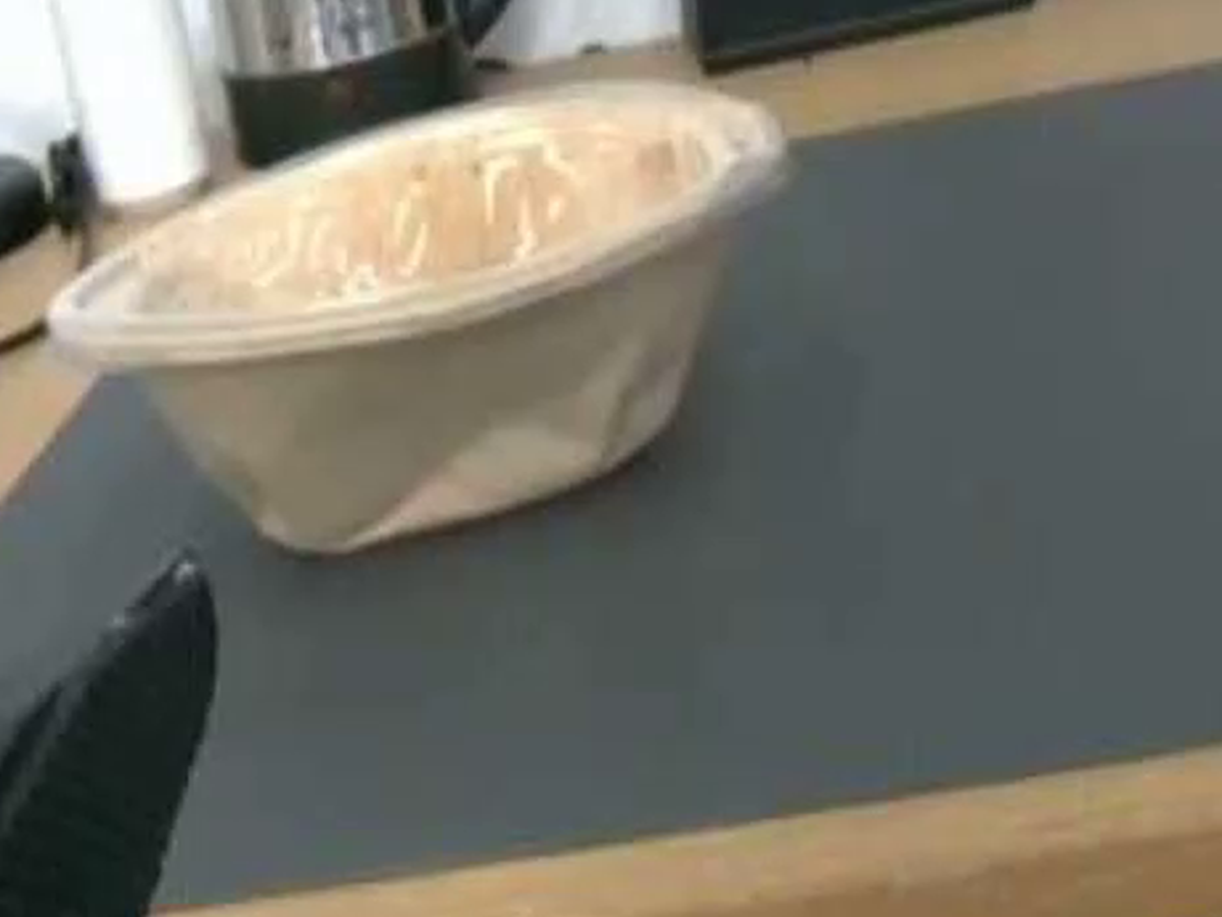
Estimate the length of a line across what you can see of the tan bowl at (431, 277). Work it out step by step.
Real span ≈ 12.3 cm
Opposite edges: (387, 127), (499, 511)
Apparent span = √((499 - 387)² + (511 - 127)²) = 400 px
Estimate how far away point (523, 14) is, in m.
0.85
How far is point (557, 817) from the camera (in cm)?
26.4
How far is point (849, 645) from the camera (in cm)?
29.2
